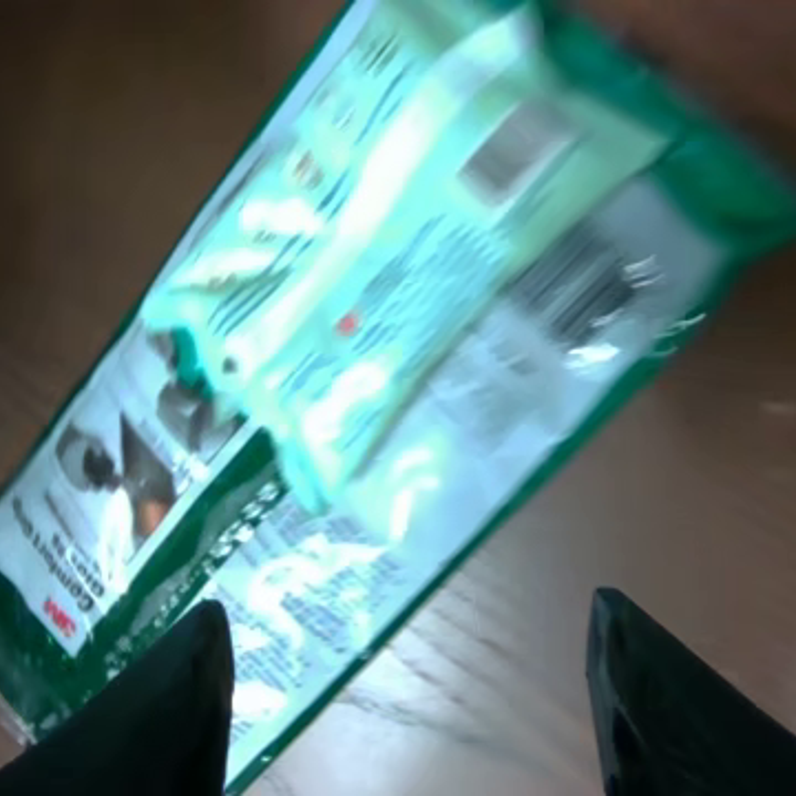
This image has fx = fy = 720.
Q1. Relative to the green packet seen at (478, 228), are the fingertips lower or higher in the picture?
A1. lower

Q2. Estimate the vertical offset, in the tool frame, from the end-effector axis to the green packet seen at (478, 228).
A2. up 3.5 centimeters

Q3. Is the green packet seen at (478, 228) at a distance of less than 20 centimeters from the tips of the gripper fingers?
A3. yes

